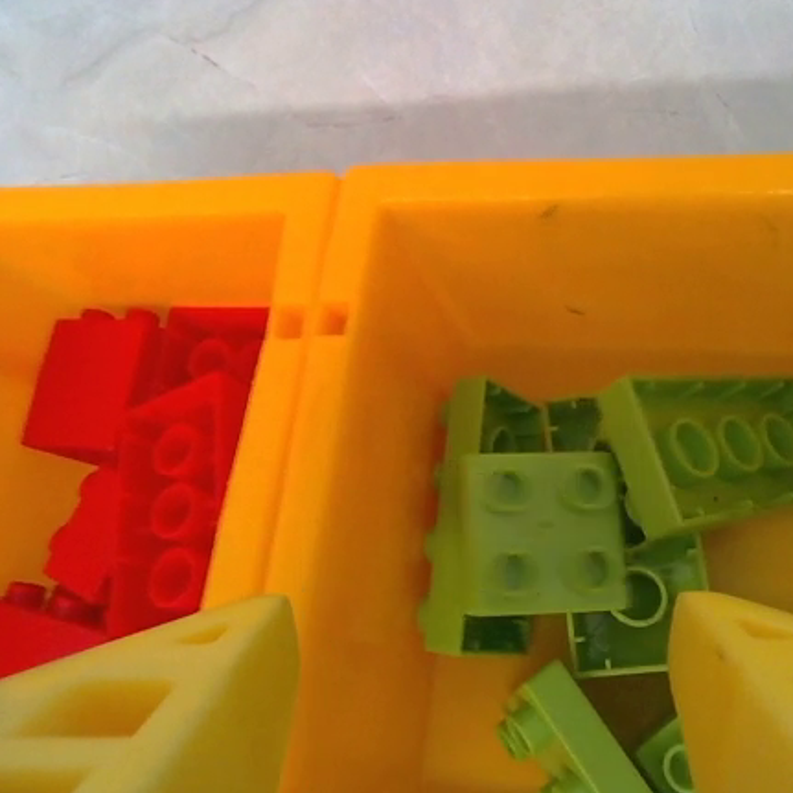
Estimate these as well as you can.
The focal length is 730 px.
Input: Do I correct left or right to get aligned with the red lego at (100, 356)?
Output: Left.
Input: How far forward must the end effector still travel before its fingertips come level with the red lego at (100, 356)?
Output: Approximately 11.5 centimetres.
